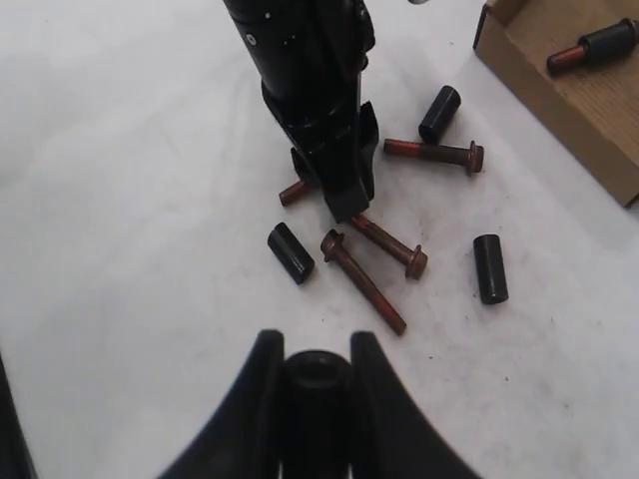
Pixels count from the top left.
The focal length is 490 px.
From this vantage point, how far off is pixel [146, 327]?
=> 315 mm.
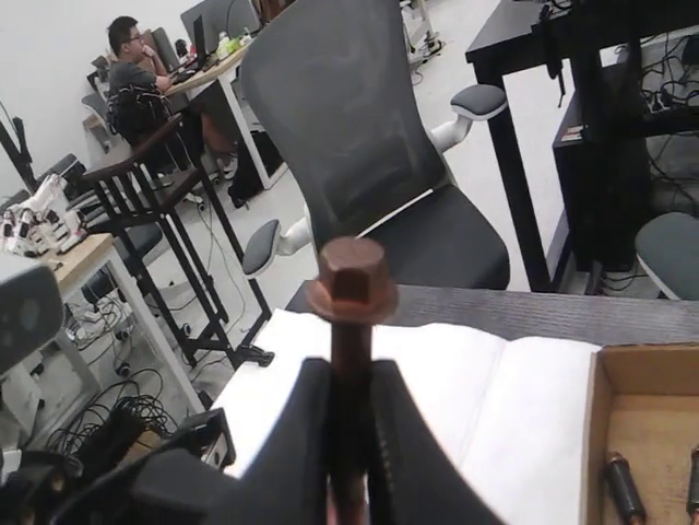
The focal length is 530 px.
From this vantage point, how far off is the copper bolt at [350, 282]?
=> 103 mm.
